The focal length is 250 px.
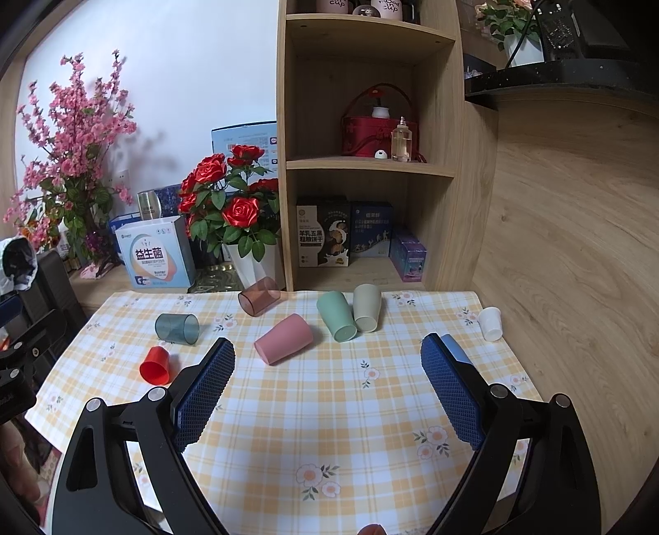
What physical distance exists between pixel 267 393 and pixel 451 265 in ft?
1.884

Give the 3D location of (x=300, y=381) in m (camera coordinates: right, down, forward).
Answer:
(-0.047, 0.201, 0.447)

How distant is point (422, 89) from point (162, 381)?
104.9 centimetres

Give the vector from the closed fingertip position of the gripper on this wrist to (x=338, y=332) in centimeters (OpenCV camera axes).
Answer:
(2.6, 8.4, 39.1)

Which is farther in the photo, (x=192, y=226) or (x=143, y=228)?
(x=143, y=228)

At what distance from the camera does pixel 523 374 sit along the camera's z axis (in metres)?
0.406

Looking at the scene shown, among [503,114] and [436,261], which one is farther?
[436,261]

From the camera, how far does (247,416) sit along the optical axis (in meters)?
0.372

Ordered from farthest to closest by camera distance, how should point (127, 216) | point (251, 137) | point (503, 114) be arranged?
point (127, 216) → point (251, 137) → point (503, 114)

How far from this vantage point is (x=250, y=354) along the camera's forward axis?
0.504m

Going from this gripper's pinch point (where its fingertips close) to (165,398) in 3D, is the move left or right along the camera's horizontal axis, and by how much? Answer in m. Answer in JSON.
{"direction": "left", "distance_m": 0.054}

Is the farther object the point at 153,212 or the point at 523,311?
the point at 153,212

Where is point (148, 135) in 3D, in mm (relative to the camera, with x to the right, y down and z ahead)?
(-736, -581, 752)

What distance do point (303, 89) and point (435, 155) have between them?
49.5 centimetres

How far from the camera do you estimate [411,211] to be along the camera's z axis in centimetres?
86.0

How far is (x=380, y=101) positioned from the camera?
0.667 meters

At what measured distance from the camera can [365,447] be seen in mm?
326

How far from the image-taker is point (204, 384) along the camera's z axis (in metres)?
0.081

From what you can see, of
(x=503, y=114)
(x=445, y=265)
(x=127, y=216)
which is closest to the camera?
(x=503, y=114)

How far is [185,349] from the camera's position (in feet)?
1.639

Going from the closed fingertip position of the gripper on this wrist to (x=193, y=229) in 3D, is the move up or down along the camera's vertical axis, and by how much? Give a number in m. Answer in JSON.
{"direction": "up", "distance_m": 0.140}

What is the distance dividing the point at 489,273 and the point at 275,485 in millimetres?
692

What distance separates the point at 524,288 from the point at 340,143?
0.721m

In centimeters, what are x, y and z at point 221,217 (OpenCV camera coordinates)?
(-23.7, -13.0, 54.0)

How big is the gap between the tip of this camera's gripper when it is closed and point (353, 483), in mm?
301

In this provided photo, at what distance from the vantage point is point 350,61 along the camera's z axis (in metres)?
0.645

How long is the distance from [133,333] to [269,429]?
0.461 meters
